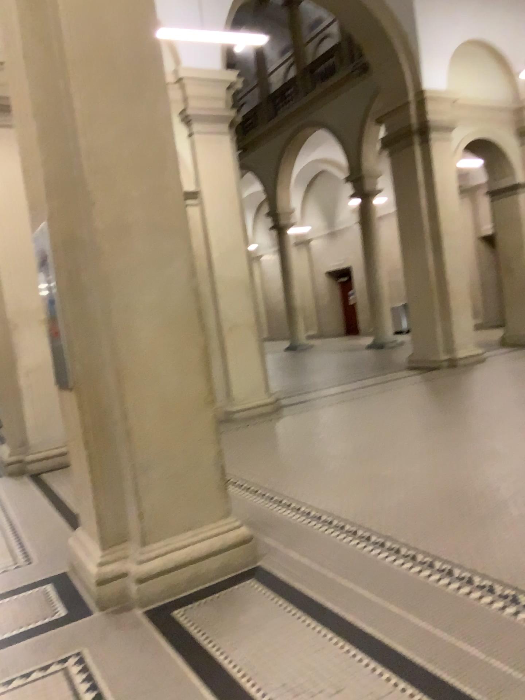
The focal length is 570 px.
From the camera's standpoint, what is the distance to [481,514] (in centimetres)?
355

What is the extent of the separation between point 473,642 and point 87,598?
198cm

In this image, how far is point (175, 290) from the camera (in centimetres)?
325

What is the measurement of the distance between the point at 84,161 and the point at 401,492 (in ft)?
9.73

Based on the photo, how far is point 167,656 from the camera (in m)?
2.48

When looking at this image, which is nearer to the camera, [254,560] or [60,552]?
[254,560]

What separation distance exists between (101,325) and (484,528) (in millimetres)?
2486

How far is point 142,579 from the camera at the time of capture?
3.09 m

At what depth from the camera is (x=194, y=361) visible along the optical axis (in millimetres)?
3297

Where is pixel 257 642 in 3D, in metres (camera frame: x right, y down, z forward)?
(-0.02, 1.30, 2.49)

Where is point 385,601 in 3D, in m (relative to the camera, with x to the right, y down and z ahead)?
(0.58, 1.21, 2.68)

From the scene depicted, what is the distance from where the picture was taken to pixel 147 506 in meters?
3.21

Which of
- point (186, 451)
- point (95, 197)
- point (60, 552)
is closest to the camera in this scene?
point (95, 197)

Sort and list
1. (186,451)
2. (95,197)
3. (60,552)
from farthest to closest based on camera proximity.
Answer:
1. (60,552)
2. (186,451)
3. (95,197)

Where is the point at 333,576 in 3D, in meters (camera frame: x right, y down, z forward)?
(0.38, 1.22, 2.98)

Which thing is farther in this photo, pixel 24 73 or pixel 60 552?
pixel 60 552

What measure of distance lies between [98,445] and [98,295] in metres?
0.85

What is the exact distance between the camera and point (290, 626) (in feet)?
8.48

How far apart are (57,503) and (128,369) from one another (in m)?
2.38

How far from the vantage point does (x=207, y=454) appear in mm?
3326

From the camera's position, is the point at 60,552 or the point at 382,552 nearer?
the point at 382,552

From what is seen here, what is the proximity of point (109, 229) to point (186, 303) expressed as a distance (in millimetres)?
579

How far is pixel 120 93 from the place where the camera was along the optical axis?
3.10 m
